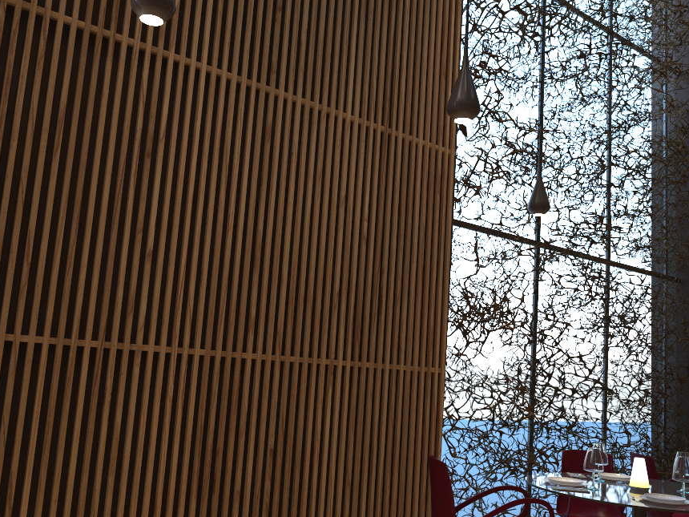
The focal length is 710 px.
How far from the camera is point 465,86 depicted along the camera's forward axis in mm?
4046

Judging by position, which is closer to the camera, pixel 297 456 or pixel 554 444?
pixel 297 456

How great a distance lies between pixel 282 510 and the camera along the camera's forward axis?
494cm

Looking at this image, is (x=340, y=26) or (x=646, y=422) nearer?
(x=340, y=26)

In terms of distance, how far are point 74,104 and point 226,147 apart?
1.03 m

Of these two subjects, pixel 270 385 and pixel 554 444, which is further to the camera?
pixel 554 444

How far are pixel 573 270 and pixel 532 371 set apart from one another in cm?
122

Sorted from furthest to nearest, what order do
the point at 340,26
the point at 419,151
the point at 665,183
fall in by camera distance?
1. the point at 665,183
2. the point at 419,151
3. the point at 340,26

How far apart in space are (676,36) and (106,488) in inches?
355

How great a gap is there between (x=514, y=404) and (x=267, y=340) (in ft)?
9.23

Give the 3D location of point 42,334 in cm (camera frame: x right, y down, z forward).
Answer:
(-174, 44, 410)

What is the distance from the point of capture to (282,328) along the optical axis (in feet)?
16.6

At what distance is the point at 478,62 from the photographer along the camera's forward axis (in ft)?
24.1

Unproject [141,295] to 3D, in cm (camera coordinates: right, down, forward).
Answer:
(-127, 23, 445)

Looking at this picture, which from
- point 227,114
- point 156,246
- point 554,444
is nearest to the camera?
point 156,246

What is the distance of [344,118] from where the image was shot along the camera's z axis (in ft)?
18.4

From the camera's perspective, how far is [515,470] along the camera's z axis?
684 cm

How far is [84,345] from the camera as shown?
4195 millimetres

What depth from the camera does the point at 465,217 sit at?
7025mm

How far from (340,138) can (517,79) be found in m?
3.09

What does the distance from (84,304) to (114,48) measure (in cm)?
162

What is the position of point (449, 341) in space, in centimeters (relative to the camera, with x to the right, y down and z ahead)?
(99, 78, 674)

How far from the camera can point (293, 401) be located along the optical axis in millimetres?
5054
